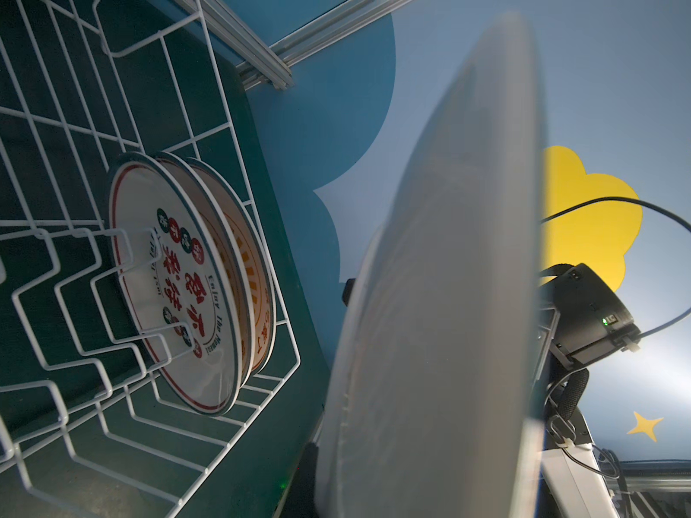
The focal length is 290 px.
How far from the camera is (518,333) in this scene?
64mm

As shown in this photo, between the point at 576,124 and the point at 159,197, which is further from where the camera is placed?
the point at 576,124

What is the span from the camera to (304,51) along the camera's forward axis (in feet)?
2.055

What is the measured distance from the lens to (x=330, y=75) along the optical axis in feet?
2.105

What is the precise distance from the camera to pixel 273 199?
65.2 centimetres

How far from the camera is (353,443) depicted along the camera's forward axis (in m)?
0.063

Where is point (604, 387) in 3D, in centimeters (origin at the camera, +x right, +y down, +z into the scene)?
(55.8, 25.9, 62.3)

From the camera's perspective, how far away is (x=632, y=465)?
0.631 metres

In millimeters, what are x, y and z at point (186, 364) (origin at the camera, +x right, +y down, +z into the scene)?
(-149, 93, 258)

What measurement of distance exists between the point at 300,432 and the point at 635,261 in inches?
28.16

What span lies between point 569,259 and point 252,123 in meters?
0.706

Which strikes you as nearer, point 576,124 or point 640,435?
point 576,124

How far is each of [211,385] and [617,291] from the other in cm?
75.0

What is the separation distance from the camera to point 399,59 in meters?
0.608

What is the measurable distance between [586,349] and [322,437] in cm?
27.3

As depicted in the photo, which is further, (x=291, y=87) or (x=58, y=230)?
(x=291, y=87)

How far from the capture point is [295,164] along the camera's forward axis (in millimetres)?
693
